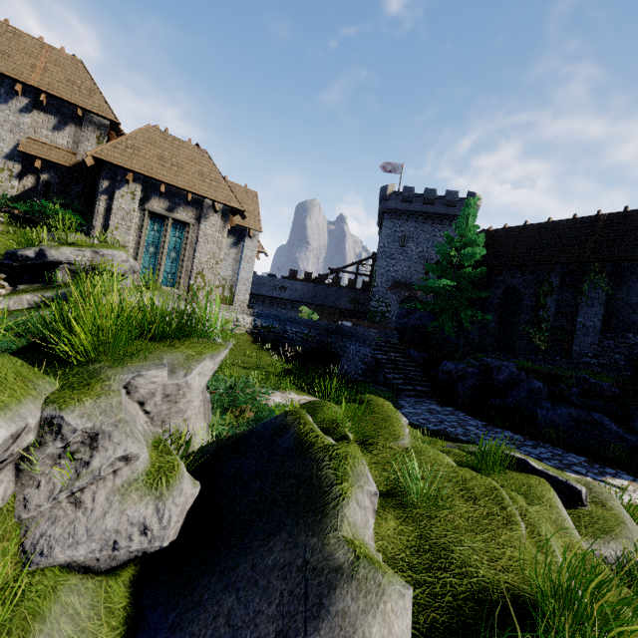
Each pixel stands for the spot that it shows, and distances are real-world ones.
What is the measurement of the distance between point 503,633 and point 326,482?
1.77 m

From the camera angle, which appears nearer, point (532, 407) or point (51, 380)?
point (51, 380)

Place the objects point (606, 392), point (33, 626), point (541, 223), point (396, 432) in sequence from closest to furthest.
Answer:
point (33, 626) < point (396, 432) < point (606, 392) < point (541, 223)

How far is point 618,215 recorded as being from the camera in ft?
56.0

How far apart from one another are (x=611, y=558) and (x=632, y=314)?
15446 millimetres

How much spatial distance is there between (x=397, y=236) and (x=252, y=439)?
39.1 meters

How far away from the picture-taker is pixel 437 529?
3393 mm

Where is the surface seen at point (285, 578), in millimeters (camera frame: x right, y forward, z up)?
(-212, 2023, -1647)

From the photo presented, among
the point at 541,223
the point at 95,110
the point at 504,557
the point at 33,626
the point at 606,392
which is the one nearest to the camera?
the point at 33,626

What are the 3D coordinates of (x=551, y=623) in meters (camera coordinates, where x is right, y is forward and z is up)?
(1.70, 2.33, -2.22)

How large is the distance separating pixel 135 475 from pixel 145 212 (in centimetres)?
1575

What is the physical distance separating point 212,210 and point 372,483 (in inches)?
673

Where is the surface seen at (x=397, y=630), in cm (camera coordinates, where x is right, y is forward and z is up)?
(42, 173, -169)

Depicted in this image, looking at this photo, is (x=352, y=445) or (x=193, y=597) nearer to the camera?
(x=193, y=597)

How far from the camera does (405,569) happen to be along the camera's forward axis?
299cm

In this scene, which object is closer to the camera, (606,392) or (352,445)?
(352,445)

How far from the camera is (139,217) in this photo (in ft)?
50.0

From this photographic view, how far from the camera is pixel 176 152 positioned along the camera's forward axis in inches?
659

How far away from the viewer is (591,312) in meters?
16.2

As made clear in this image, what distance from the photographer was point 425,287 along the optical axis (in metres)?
19.7

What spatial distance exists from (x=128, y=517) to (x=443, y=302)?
1911cm

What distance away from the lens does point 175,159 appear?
1645 cm

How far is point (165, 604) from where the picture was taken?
2287 millimetres
